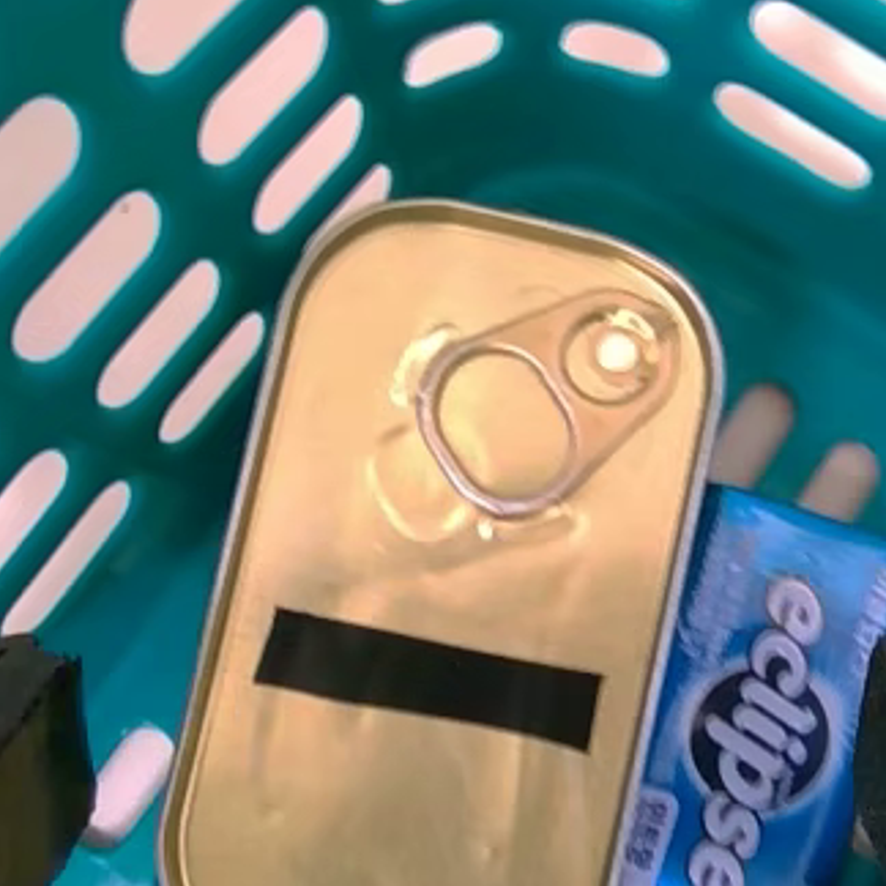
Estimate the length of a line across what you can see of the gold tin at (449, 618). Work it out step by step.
Physical span: about 5.6 cm
Edge pixels: (223, 567), (657, 666)
Span in the image = sqrt((657 - 223)^2 + (666 - 567)^2) = 445 px
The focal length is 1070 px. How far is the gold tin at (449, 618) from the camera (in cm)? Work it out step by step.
Distance = focal length * physical span / span in the image = 1070 * 5.6 / 445 = 13.5 cm
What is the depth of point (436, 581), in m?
0.135
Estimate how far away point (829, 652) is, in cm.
16.1
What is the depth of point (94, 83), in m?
0.100
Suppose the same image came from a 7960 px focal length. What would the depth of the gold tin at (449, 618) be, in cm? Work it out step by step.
Distance = focal length * physical span / span in the image = 7960 * 5.6 / 445 = 100.2 cm
